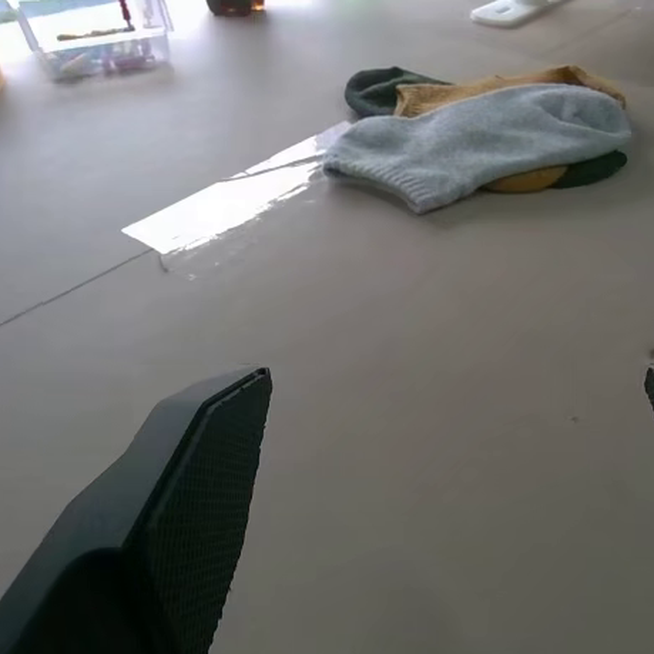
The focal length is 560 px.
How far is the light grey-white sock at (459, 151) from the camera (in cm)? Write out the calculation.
Real span ≈ 17.3 cm
Edge pixels: (337, 178), (626, 116)
Apparent span = √((626 - 337)² + (178 - 116)²) = 296 px
Distance from the camera = focal length × real span / apparent span = 560 × 17.3 / 296 = 32.7 cm
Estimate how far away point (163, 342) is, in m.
0.21
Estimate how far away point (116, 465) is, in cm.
6.6
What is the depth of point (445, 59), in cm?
45.6
